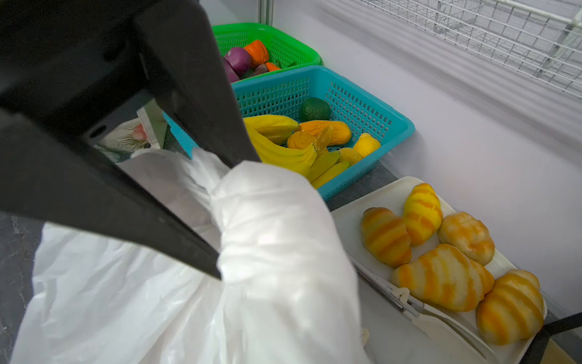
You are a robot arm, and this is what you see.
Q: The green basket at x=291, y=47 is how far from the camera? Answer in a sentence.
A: It's roughly 635 mm from the lens.
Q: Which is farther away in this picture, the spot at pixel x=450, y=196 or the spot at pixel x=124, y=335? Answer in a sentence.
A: My answer is the spot at pixel x=450, y=196.
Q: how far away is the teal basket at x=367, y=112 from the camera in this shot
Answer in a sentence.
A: I'd say 483 mm.
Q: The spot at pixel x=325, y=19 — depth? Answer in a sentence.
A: The depth is 544 mm.
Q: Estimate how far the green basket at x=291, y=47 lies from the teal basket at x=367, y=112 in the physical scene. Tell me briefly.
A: roughly 296 mm
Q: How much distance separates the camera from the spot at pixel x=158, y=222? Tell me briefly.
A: 80 mm or so.
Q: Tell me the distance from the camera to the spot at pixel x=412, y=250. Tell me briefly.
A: Estimated at 371 mm.
